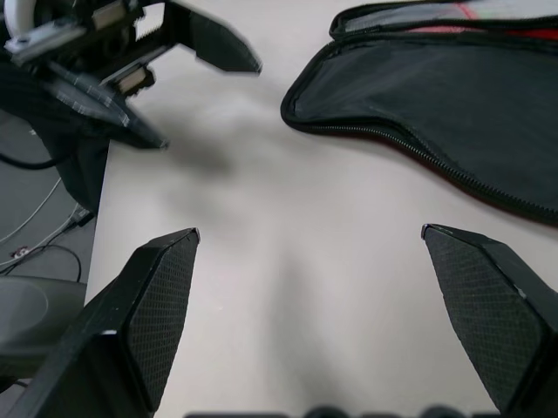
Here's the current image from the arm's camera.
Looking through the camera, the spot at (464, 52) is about 24.9 centimetres away.
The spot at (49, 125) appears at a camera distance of 21.0 centimetres.
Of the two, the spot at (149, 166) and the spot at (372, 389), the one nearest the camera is the spot at (372, 389).
